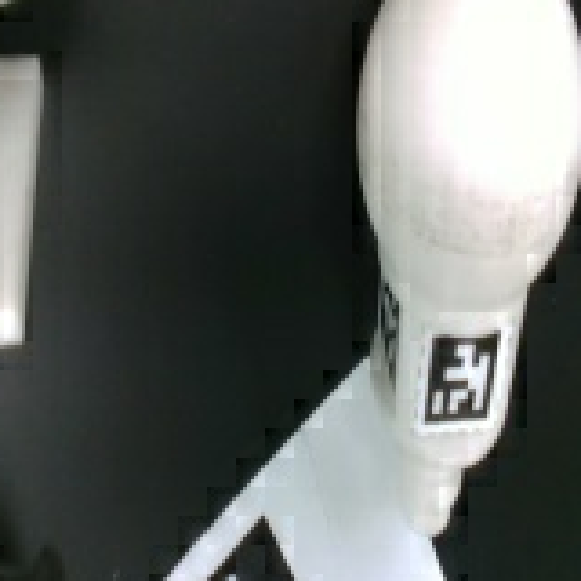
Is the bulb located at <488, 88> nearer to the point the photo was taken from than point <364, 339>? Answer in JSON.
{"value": true}
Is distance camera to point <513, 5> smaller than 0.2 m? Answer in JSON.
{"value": true}
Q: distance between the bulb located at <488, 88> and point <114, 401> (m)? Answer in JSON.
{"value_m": 0.127}
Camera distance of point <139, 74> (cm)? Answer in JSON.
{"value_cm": 16.4}
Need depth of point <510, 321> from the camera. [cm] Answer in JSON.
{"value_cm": 16.0}
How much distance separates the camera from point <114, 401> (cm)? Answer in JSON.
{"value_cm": 18.9}
